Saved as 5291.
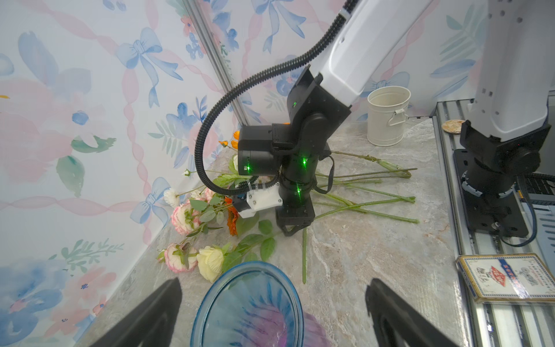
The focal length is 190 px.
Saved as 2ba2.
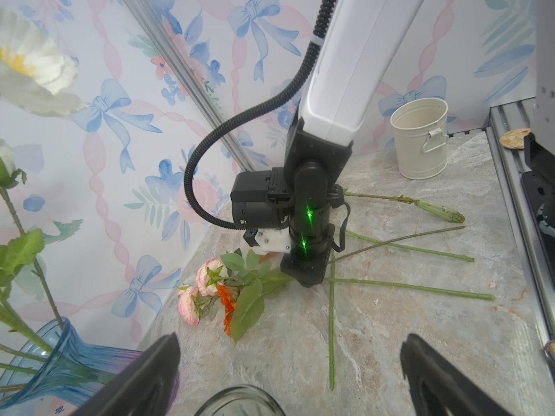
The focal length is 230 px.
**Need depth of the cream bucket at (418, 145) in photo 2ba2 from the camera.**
41.8 centimeters.

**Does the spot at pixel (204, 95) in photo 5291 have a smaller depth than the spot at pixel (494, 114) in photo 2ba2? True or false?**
False.

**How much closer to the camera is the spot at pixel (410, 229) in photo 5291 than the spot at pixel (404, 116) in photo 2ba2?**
8.5 centimeters.

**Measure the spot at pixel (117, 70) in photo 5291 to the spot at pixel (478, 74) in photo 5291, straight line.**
94.3 centimeters.

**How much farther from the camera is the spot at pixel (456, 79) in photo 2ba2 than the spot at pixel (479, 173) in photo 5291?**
12.5 centimeters.

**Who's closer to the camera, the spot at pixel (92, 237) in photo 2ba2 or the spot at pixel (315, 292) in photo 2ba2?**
The spot at pixel (315, 292) in photo 2ba2.

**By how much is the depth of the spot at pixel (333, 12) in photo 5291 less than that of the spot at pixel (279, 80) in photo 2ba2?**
10.5 centimeters.

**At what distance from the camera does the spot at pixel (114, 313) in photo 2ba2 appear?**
55.8 centimeters.

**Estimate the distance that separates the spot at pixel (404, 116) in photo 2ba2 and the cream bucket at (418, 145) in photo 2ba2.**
7.9 centimeters.

